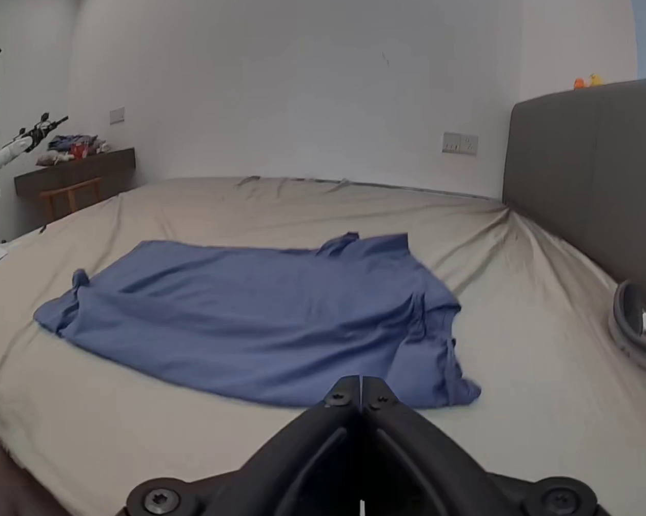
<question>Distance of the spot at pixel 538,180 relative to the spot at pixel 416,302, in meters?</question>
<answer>I'd say 0.870 meters.</answer>
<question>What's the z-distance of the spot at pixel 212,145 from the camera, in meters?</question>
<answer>I'd say 1.532 meters.</answer>
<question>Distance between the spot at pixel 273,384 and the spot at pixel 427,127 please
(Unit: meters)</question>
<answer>1.342 meters or so.</answer>
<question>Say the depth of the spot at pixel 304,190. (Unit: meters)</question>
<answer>Somewhere near 1.231 meters.</answer>
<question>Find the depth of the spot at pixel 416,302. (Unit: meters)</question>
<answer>Approximately 0.416 meters.</answer>
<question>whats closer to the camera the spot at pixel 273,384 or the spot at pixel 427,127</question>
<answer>The spot at pixel 273,384 is in front.</answer>
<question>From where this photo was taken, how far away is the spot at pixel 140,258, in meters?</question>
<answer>Looks like 0.597 meters.</answer>
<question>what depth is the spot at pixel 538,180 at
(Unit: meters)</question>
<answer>Depth: 0.860 meters.</answer>
